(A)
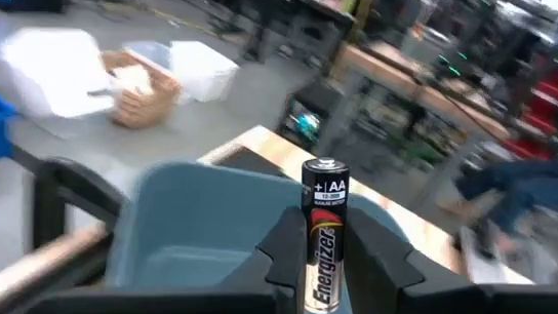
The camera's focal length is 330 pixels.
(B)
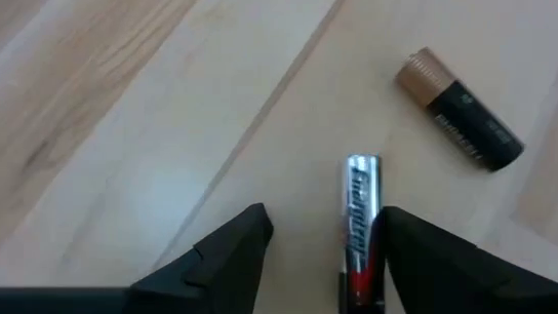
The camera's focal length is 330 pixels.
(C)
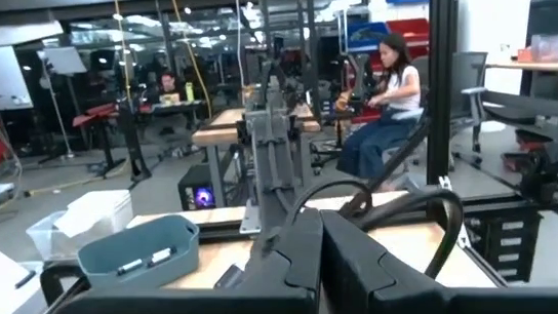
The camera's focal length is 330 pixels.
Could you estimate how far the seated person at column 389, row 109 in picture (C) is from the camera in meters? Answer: 2.63 m
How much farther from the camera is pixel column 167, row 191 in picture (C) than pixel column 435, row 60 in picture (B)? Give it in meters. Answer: 3.20 m
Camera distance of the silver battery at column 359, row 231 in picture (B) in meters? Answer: 0.10 m
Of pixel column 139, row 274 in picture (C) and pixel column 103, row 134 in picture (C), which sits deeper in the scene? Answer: pixel column 103, row 134 in picture (C)
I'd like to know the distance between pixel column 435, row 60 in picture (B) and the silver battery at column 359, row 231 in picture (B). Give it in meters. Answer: 0.06 m
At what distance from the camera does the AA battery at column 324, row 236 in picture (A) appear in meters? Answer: 0.09 m
